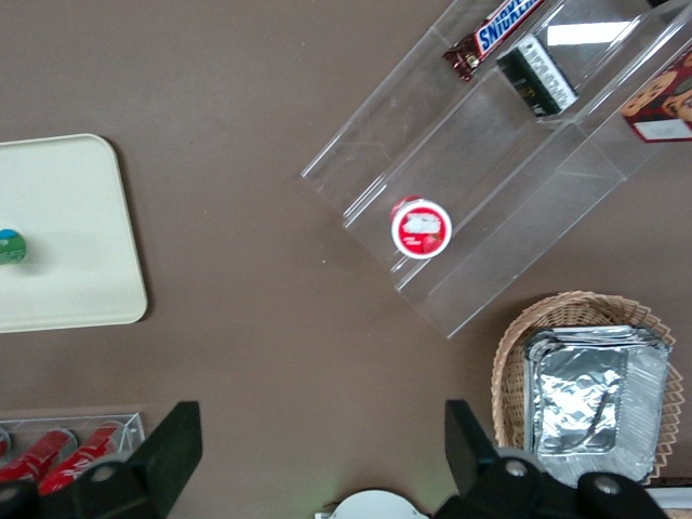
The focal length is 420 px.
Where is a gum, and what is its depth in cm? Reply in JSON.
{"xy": [11, 247], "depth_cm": 56.4}
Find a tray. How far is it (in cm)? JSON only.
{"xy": [75, 239], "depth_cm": 58.4}
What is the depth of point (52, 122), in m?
0.549
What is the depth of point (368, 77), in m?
0.518
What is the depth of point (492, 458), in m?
0.101
